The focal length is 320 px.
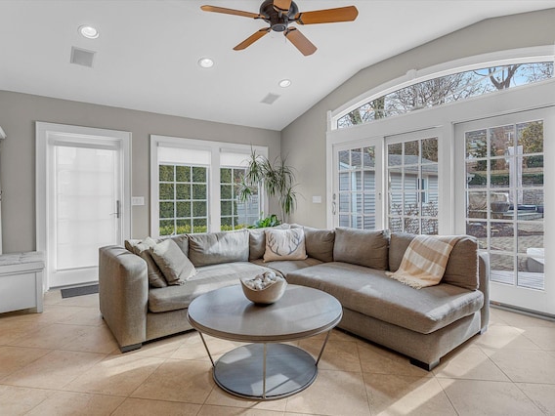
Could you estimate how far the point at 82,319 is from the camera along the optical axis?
3166 mm

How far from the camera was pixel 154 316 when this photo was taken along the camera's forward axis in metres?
2.61

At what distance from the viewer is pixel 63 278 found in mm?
4254

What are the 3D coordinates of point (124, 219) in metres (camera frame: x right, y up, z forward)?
(-2.12, -0.16, 4.52)

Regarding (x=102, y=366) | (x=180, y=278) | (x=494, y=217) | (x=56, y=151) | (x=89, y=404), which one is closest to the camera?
(x=89, y=404)

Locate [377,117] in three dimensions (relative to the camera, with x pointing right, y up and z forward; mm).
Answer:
(1392, 1254, 4475)

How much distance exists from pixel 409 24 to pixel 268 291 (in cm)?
318

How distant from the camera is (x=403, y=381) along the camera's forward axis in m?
2.06

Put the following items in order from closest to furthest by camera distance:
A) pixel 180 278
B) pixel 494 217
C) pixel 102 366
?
pixel 102 366 < pixel 180 278 < pixel 494 217

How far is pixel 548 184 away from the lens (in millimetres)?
3011

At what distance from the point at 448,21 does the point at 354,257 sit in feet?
8.76

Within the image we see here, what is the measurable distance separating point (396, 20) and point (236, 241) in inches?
115

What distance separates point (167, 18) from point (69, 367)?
10.1ft

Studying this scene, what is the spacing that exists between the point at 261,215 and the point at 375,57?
3096 mm

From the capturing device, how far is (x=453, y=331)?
232 centimetres

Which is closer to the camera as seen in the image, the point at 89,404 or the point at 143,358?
the point at 89,404

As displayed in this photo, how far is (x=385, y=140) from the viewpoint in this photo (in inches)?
170

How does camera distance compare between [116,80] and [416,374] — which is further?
[116,80]

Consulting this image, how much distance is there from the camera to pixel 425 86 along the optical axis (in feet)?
13.0

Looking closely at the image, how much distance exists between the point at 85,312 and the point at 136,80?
8.89 ft

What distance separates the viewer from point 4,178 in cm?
382

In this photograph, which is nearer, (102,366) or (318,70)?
(102,366)

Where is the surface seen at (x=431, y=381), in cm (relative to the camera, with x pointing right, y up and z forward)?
(99, -111, 206)
